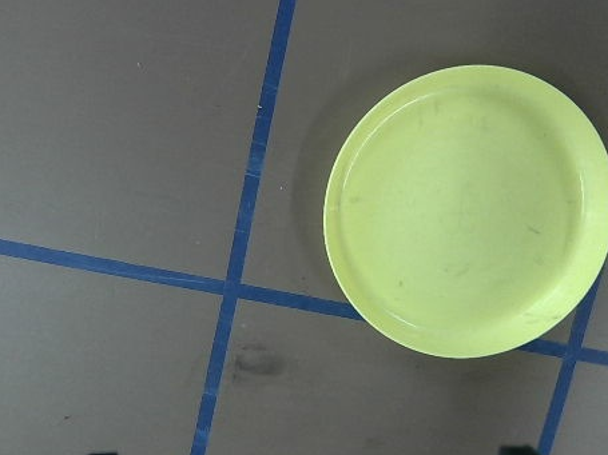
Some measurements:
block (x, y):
can't see any block
sensor-to-spot at <203, 84> distance:
38 cm
dist the spot at <378, 120> to the spot at <190, 87>:
12 cm
pixel of the yellow plate:
<471, 210>
